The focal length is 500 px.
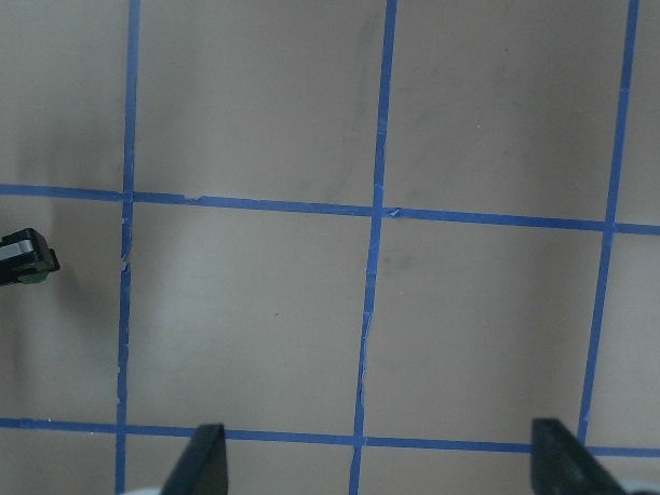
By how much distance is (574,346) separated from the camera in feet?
1.679

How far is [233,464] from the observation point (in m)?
0.518

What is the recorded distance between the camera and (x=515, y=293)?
505 mm

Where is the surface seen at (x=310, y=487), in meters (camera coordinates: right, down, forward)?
(-0.020, 0.251, 0.522)

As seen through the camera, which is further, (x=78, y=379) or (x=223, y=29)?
(x=78, y=379)

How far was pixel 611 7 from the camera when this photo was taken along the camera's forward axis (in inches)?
18.85

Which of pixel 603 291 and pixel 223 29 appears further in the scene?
pixel 603 291

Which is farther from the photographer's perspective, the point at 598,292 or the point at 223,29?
the point at 598,292

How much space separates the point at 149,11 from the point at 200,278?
25.6cm

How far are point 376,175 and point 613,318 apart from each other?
284 millimetres

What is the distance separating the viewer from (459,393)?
0.514 meters

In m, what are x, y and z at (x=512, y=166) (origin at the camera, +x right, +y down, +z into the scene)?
(0.180, -0.079, 0.493)

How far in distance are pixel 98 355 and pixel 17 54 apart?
297 millimetres

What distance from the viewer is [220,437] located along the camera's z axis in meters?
0.141

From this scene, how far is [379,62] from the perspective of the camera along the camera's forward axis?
1.577 feet

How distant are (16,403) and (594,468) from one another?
556 mm

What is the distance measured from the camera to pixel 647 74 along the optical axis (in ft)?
1.593

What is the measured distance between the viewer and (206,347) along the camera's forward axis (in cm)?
50.6

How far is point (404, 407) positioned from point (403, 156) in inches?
10.08

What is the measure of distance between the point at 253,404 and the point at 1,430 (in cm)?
25.7

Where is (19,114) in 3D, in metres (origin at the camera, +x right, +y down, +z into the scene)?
(-0.294, -0.127, 0.480)
